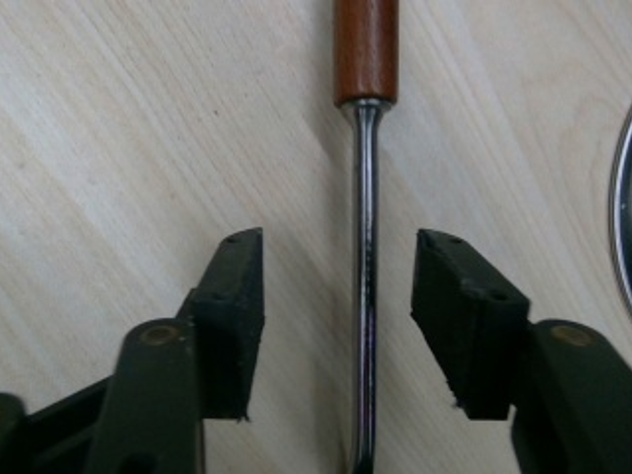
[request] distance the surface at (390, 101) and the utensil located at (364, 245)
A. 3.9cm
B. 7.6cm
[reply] A
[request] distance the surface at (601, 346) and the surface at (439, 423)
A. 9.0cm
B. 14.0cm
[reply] A
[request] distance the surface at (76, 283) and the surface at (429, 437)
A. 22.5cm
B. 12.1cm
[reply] B
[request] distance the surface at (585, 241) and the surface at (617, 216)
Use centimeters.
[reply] 1.4cm
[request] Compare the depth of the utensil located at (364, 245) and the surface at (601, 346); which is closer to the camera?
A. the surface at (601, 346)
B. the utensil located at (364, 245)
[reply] A
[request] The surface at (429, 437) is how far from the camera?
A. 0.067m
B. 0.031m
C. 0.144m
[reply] C
